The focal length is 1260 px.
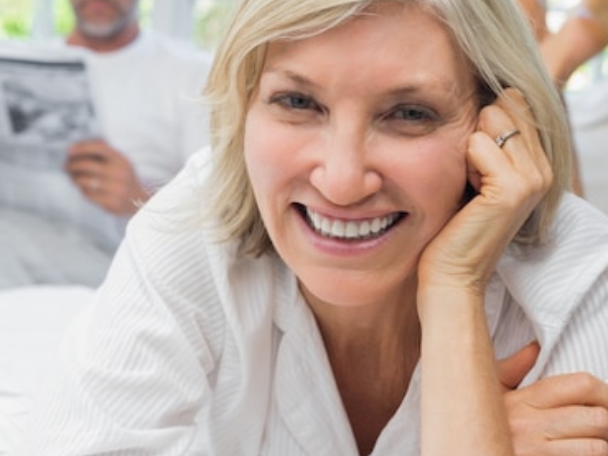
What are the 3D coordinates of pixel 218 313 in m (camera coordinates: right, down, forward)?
(-0.09, 0.09, 1.38)

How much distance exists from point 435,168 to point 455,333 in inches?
6.2

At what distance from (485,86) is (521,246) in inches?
7.1

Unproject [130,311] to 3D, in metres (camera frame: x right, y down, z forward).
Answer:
(-0.18, 0.09, 1.32)

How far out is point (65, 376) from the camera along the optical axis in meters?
1.31

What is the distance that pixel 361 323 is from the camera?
55.3 inches

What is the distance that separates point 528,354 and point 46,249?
1591mm

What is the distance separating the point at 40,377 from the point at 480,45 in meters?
0.85

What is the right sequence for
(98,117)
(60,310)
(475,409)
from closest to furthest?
(475,409) → (60,310) → (98,117)

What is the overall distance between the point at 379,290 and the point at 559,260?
0.18 meters

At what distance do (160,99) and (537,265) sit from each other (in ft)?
6.24

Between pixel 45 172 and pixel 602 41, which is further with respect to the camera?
pixel 45 172

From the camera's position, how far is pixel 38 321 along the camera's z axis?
6.82 feet

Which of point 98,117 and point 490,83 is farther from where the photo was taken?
point 98,117

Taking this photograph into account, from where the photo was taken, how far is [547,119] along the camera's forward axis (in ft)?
4.21

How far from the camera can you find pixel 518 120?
124cm

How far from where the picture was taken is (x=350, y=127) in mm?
1166

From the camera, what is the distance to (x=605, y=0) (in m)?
2.33

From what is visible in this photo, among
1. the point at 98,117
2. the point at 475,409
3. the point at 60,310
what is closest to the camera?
the point at 475,409

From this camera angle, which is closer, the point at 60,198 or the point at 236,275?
the point at 236,275

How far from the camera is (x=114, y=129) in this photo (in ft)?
9.99

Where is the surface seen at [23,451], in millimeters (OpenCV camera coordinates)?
(-284, 227, 1277)

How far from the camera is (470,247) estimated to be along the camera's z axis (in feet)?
4.03
